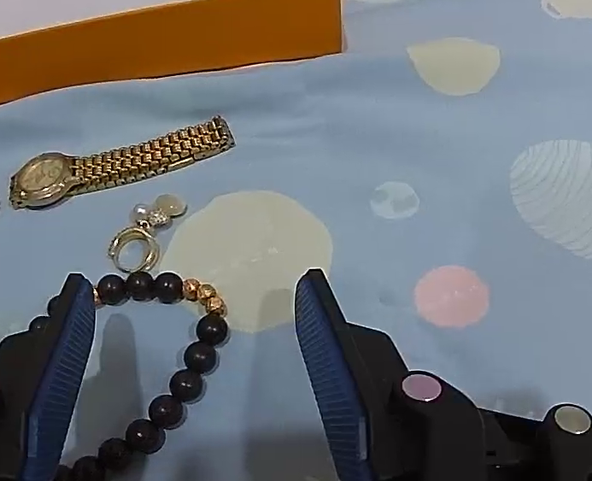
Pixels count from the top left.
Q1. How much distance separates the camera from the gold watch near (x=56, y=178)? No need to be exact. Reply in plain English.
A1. In camera coordinates, the gold watch near (x=56, y=178) has a depth of 16 cm.

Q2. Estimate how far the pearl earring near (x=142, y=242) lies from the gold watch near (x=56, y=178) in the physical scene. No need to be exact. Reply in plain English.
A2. The distance from the gold watch near (x=56, y=178) to the pearl earring near (x=142, y=242) is 4 cm.

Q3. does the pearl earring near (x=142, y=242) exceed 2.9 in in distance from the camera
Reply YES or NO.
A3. YES

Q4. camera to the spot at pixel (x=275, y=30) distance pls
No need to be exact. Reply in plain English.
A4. The distance from the camera to the spot at pixel (x=275, y=30) is 18 cm.

